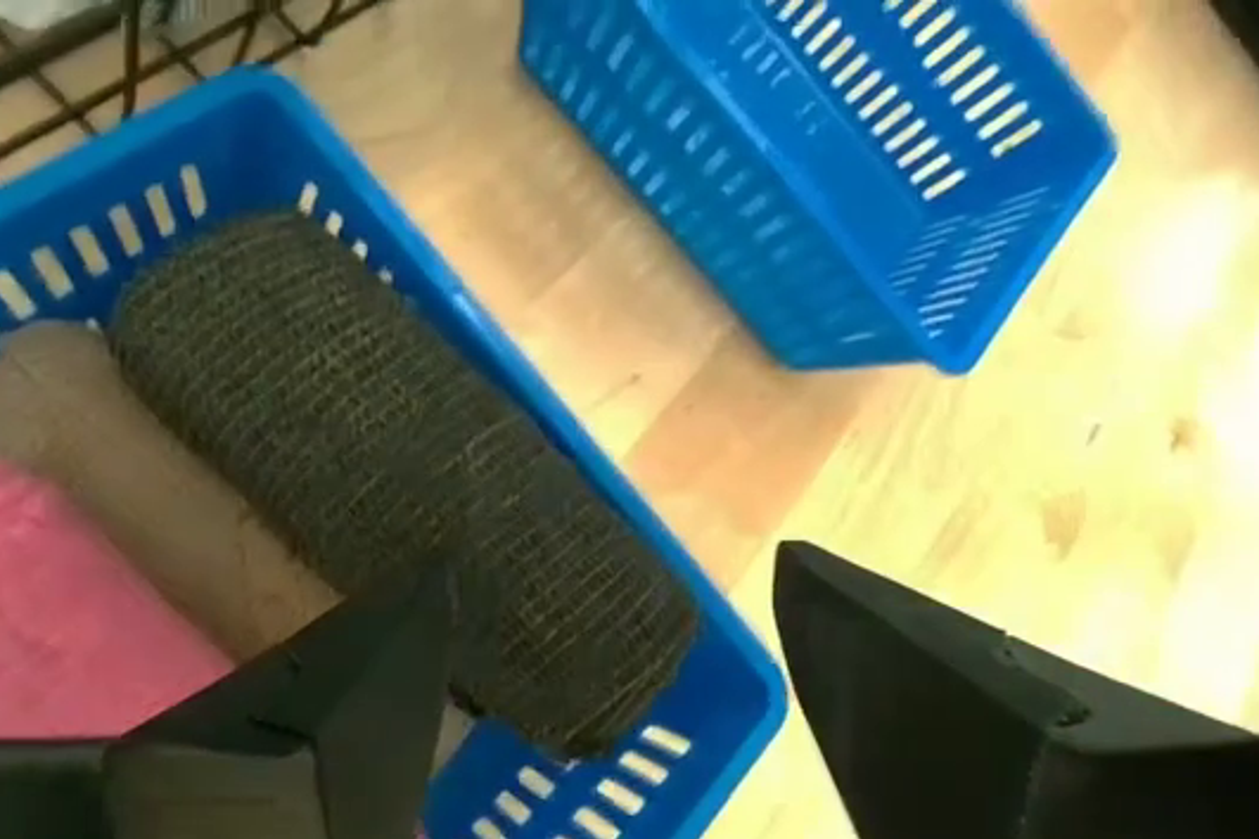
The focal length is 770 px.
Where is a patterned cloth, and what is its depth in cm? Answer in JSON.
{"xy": [404, 475], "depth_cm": 12.2}
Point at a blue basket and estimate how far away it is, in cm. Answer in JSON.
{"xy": [857, 143], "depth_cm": 25.4}
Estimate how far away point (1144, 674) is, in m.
0.263
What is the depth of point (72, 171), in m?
0.118
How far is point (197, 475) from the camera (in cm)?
13.0
